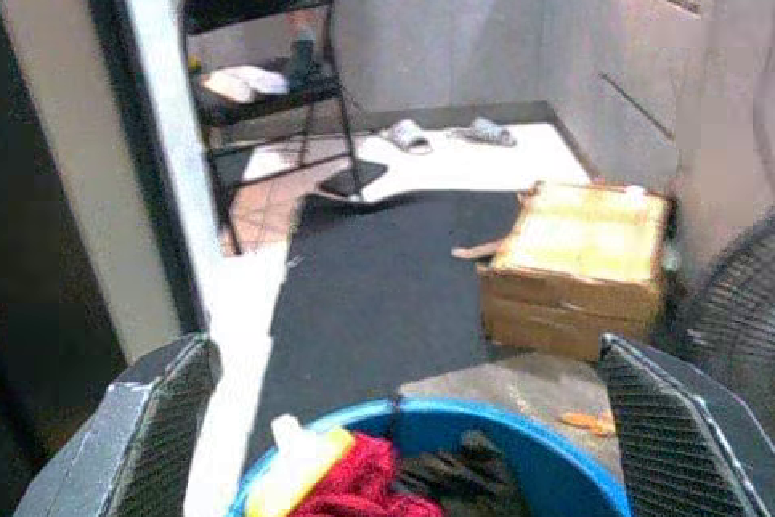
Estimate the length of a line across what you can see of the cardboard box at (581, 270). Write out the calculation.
True span ~ 29.3 cm
Edges: (492, 264), (660, 277)
Span in the image = sqrt((660 - 492)**2 + (277 - 264)**2) = 169 px
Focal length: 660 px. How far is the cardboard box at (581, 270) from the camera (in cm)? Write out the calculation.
Distance from the camera = focal length * true span / span in the image = 660 * 29.3 / 169 = 114.4 cm
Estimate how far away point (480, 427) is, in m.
0.54
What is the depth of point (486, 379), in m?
1.28
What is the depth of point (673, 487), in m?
0.09
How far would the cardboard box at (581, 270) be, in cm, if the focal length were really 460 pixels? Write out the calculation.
Distance from the camera = focal length * true span / span in the image = 460 * 29.3 / 169 = 79.8 cm
